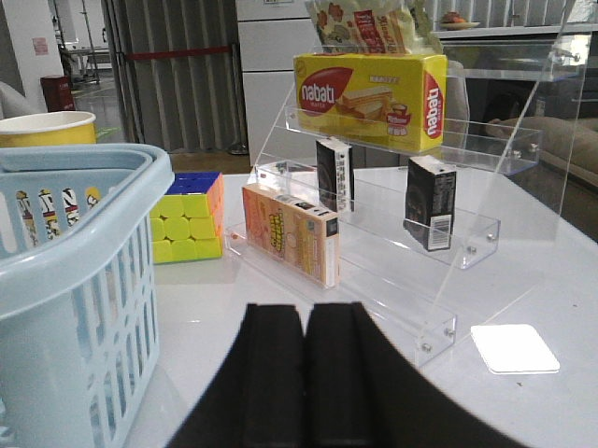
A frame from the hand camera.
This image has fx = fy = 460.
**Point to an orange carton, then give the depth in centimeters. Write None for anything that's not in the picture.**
(290, 233), 52 cm

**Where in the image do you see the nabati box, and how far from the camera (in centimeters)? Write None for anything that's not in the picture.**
(369, 86), 49 cm

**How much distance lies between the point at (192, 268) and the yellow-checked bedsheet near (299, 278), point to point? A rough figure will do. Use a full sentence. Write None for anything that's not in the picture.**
None

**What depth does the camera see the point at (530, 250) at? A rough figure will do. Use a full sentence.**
The distance between the camera and the point at (530, 250) comes out to 57 cm.

